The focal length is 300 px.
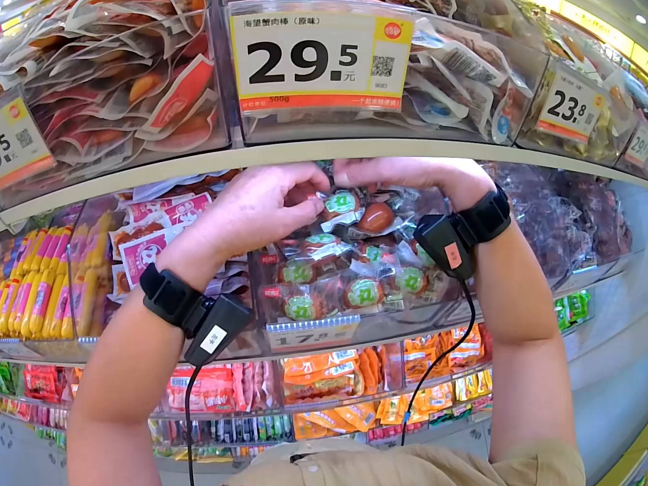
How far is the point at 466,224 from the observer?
0.842ft

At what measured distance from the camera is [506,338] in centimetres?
26.0

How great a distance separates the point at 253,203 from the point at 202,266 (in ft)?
0.216

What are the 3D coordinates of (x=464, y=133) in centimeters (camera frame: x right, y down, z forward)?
(10.4, -8.1, 19.4)

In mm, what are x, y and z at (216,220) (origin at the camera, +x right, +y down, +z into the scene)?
(-87, -19, 234)

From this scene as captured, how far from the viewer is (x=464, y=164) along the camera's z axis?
24.1cm

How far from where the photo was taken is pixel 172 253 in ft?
0.730

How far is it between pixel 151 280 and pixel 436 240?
0.246 meters

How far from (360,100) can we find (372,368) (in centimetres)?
47.6

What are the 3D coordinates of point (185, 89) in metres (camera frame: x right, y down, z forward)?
(-0.078, -0.094, 0.149)

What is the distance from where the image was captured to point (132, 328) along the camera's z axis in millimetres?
200

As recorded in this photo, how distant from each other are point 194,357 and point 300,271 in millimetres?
131

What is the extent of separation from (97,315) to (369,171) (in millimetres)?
372

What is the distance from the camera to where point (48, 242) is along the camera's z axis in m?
0.336

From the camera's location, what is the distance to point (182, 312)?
22.3 centimetres

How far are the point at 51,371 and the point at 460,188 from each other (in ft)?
2.696

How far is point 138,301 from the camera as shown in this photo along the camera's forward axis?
0.684 feet

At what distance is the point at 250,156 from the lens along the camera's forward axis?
7.13 inches
